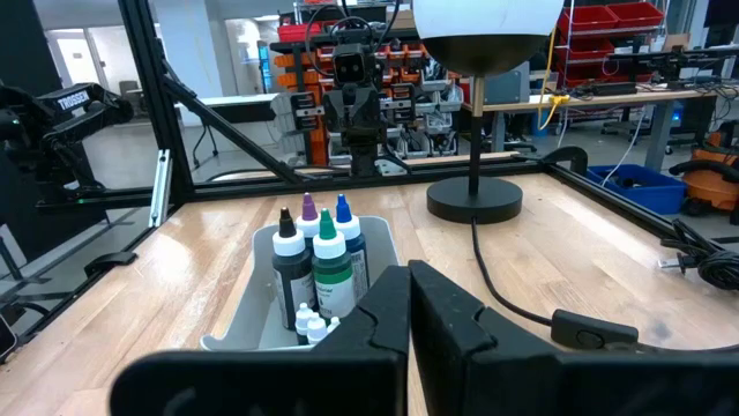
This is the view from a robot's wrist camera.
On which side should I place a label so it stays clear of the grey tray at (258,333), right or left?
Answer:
right
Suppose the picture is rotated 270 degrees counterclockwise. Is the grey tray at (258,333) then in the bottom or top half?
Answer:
top
